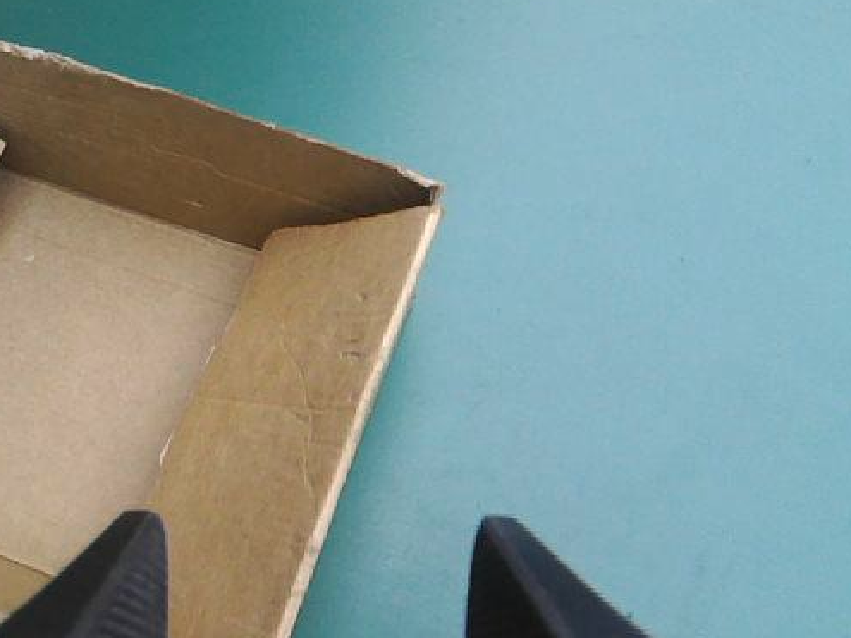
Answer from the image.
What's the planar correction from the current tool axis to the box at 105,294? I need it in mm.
left by 101, down by 48
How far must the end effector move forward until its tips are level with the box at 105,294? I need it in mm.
295
